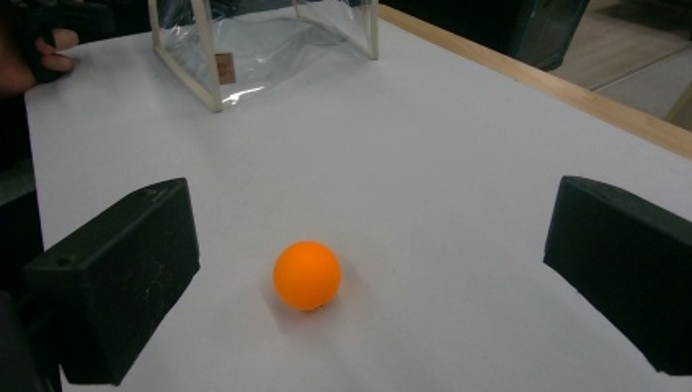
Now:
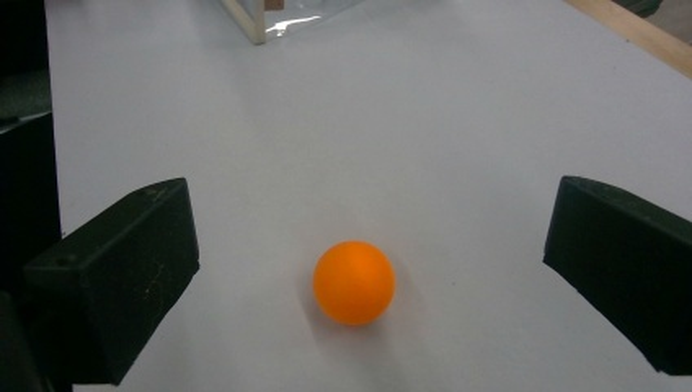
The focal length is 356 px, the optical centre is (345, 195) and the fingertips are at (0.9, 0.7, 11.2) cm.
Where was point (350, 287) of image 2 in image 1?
[303, 275]
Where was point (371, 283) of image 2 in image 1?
[320, 270]
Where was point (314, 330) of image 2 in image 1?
[279, 323]
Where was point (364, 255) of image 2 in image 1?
[314, 250]
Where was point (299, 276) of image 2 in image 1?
[263, 282]
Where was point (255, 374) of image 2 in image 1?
[229, 366]
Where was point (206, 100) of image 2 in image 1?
[174, 158]
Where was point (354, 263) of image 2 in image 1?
[305, 256]
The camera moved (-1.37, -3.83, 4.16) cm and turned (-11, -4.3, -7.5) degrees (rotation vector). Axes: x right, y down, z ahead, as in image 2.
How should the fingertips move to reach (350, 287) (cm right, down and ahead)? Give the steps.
In image 1: (303, 275)
Lens distortion: small
Corrected for the turn = (303, 275) rotated by (11, 4.3, 7.5) degrees = (325, 201)
Shift in y = 201 - 287 = -86 px
Pixels from centre = 201 - 195 = 6 px
Depth = (focal length * move down - pixels from centre * move ahead) / shift = (356 * (-3.83) - 6 * 4.16) / (-86) = (-1363.48 - 24.96) / (-86) = -1388.44 / (-86) = 16.1 cm
Right of the camera = (x - centre x) * depth / focal length = (350 - 345) * 16.1 / 356 = 0.2 cm
Down from the camera = (y - centre y) * depth / focal length = (287 - 195) * 16.1 / 356 = 4.2 cm
Offset = (right, down, depth) - fingertips = (0.2, 4.2, 16.1) - (0.9, 0.7, 11.2) = (-0.7, 3.5, 4.9) cm
Is that point where the fingertips would close? no
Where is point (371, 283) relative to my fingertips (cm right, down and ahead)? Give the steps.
In image 1: (320, 270)
Lens distortion: small
Corrected for the turn = (320, 270) rotated by (11, 4.3, 7.5) degrees = (342, 199)
Shift in y = 199 - 283 = -84 px
Pixels from centre = 199 - 195 = 4 px
Depth = (focal length * move down - pixels from centre * move ahead) / shift = (356 * (-3.83) - 4 * 4.16) / (-84) = (-1363.48 - 16.64) / (-84) = -1380.12 / (-84) = 16.4 cm
Right of the camera = (x - centre x) * depth / focal length = (371 - 345) * 16.4 / 356 = 1.2 cm
Down from the camera = (y - centre y) * depth / focal length = (283 - 195) * 16.4 / 356 = 4.1 cm
Offset = (right, down, depth) - fingertips = (1.2, 4.1, 16.4) - (0.9, 0.7, 11.2) = (0.3, 3.4, 5.2) cm
Is that point where the fingertips would close? no
